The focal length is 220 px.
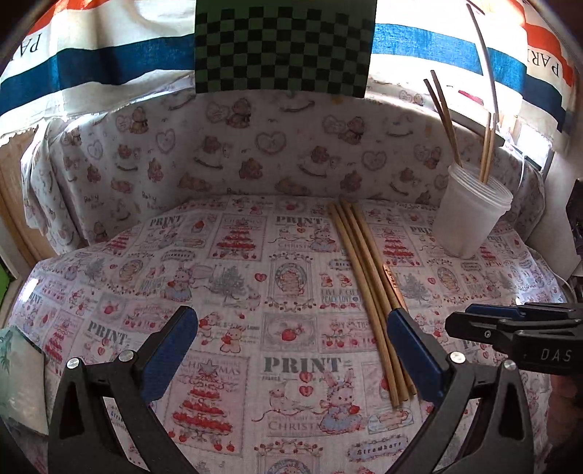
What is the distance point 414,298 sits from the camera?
0.608 ft

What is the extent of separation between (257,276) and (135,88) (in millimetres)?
297

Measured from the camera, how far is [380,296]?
182 mm

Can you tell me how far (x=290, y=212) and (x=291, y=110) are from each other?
0.122 meters

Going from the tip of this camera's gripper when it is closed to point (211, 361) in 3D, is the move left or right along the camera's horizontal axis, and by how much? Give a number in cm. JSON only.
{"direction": "left", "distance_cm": 5.5}

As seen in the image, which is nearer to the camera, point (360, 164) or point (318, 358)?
point (318, 358)

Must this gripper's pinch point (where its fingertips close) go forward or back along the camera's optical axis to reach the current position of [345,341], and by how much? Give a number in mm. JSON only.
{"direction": "forward", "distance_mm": 24}

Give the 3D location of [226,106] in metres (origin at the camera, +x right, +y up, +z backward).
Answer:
(-0.070, 0.150, -0.206)

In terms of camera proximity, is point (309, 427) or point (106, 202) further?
point (106, 202)

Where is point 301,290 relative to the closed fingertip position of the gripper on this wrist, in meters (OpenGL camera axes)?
(0.010, -0.005, -0.057)

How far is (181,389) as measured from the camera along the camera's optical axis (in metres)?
0.115

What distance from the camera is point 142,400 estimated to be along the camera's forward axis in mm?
42

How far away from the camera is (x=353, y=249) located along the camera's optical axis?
0.224 m

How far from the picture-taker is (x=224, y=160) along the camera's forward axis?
0.252 meters

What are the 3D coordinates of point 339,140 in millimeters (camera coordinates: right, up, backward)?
(59, 123, -243)

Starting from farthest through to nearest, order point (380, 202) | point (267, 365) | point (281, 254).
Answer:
point (380, 202), point (281, 254), point (267, 365)

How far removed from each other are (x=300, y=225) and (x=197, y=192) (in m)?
0.146

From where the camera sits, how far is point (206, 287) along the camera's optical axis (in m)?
0.181

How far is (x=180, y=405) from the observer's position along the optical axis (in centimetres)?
10.6

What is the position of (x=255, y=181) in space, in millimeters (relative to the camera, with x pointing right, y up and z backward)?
(-44, 79, -276)

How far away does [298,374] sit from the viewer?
13.4 cm

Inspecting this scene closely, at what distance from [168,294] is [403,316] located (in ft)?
0.588

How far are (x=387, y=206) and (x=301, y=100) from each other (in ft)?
0.609

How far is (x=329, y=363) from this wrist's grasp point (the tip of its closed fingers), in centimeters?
5.8

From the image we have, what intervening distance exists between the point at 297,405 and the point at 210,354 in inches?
2.77

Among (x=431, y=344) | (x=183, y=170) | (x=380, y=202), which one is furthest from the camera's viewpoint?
(x=380, y=202)

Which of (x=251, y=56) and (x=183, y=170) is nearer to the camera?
(x=251, y=56)
